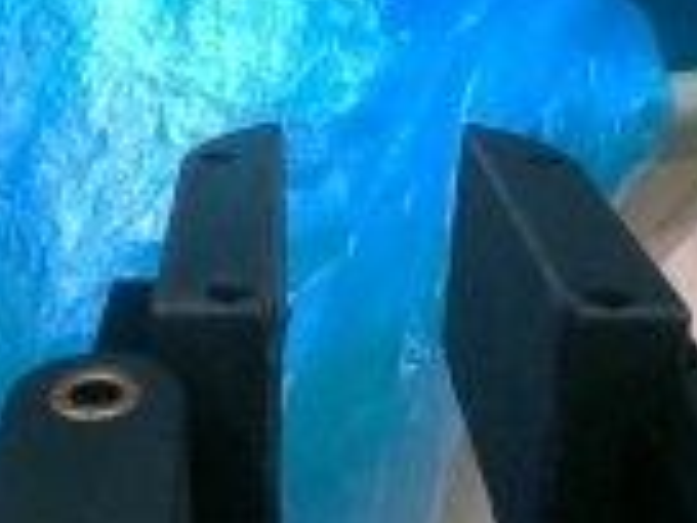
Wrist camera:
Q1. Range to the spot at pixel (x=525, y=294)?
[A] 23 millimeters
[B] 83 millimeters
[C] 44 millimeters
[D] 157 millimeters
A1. [B]

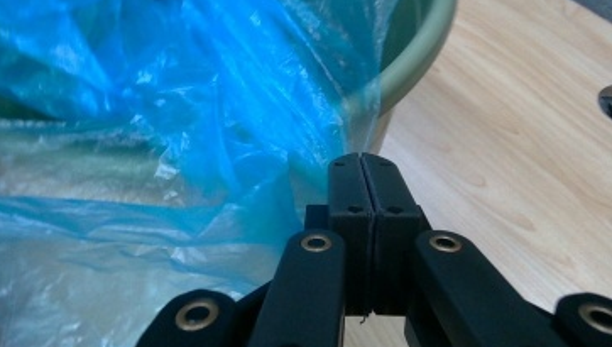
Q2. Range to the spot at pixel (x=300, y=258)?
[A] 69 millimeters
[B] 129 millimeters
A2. [A]

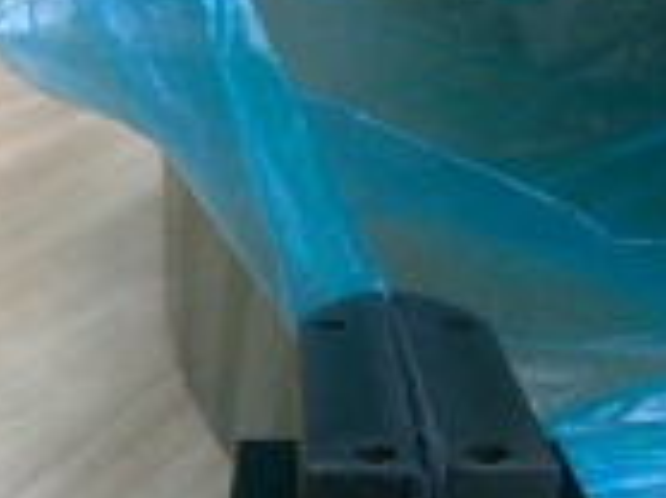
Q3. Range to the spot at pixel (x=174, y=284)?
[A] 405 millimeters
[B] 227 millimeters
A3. [B]

